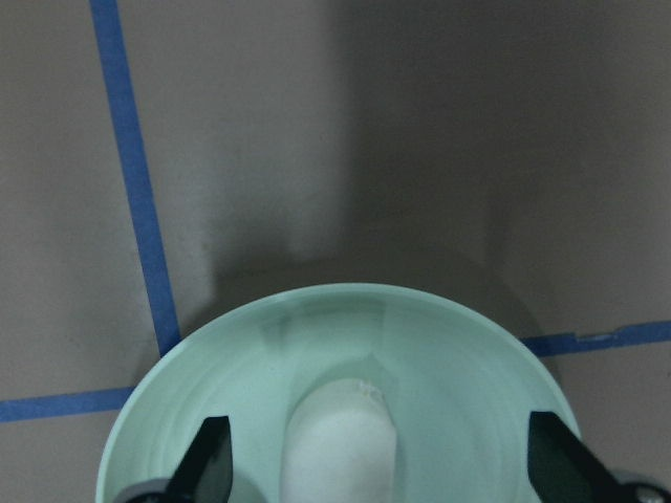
Is the spot at column 513, row 321 in excess of 30 centimetres from the lens? (yes/no) no
Please give distance of the spot at column 446, row 264 from the spot at column 62, row 261. 15.9 centimetres
What distance is the spot at column 115, row 266 from the camera at? 20.0 centimetres
